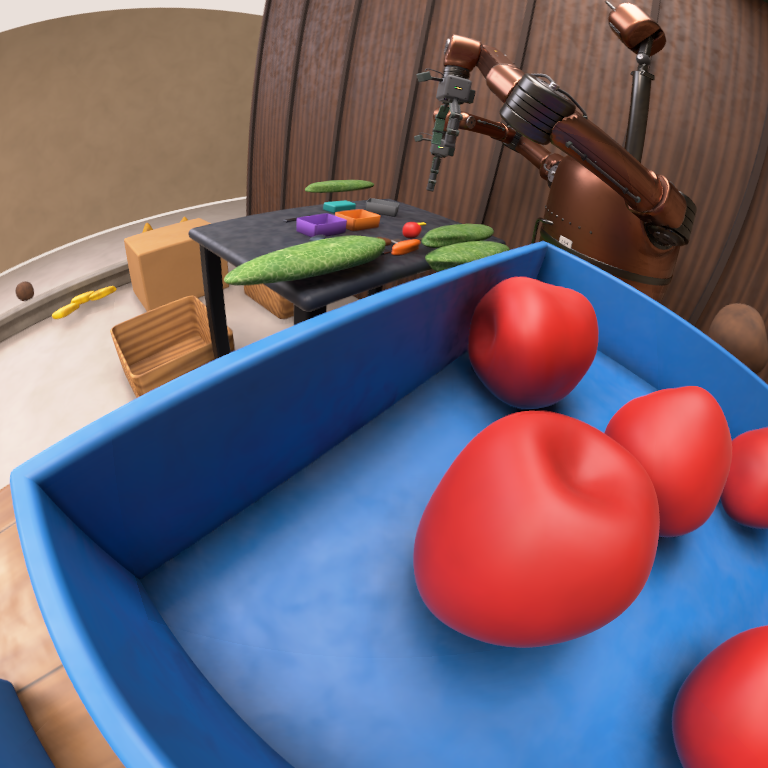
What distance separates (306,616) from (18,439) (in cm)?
184.8

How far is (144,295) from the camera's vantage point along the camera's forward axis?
67.80 inches

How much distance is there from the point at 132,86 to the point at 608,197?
15.755ft

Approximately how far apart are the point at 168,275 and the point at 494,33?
7.149 ft

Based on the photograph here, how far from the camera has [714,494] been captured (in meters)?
0.171

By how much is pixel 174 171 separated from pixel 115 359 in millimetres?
3447

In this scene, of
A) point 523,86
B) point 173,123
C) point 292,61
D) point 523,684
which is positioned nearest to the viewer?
point 523,684

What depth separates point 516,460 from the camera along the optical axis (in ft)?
0.434

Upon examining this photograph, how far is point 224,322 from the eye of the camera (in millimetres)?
1202

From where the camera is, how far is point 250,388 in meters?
0.163

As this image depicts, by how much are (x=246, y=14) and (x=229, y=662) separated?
572.1 centimetres

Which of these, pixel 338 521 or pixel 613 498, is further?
pixel 338 521

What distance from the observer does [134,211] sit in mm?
3238

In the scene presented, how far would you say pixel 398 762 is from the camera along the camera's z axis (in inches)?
4.14

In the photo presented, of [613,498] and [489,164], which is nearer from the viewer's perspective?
[613,498]

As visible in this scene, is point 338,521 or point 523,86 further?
point 523,86

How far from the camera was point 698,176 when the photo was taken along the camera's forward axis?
75.6 centimetres

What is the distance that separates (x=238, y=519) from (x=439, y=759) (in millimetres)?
196

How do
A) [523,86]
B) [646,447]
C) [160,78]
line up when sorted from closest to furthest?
[646,447]
[523,86]
[160,78]

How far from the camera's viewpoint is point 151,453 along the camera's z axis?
13.0cm

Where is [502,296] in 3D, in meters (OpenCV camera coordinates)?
(0.104, -0.077, 0.288)

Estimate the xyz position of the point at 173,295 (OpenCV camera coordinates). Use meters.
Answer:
(-1.317, -0.554, 1.861)

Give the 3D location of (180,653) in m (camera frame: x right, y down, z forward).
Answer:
(-0.107, 0.142, 0.123)
